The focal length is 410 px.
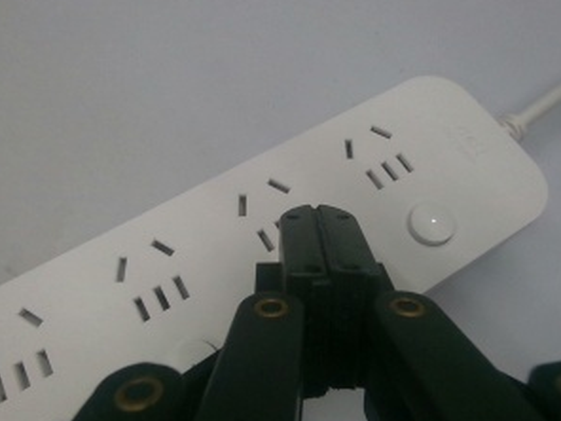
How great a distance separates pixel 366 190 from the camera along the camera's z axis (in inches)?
5.40

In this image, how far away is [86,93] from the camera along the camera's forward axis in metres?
0.188

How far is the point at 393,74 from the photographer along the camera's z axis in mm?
198

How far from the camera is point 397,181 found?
0.455ft

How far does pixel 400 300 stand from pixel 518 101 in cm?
16.6

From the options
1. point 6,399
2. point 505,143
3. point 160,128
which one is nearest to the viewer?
point 6,399

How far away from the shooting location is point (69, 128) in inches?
7.09

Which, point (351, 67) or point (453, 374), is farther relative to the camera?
point (351, 67)

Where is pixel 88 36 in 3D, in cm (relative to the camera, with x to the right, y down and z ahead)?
(-9.6, -8.7, 20.3)

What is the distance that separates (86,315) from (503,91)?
0.653ft

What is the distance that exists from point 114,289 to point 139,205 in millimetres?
52

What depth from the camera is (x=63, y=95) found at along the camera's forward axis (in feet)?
0.614

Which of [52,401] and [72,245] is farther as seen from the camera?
[72,245]

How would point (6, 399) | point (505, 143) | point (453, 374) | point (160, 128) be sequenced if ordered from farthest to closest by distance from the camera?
point (160, 128) → point (505, 143) → point (6, 399) → point (453, 374)

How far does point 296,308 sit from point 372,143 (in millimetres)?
90

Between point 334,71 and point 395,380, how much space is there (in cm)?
16.6

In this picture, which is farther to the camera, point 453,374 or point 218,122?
point 218,122

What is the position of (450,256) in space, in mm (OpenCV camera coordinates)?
(52, 14, 128)

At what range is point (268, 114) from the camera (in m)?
0.187

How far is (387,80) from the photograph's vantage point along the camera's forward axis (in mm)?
197

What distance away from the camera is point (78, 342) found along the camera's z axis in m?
0.115

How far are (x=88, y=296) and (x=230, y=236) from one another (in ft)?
0.150

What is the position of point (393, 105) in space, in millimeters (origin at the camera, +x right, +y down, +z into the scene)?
(41, -38, 152)
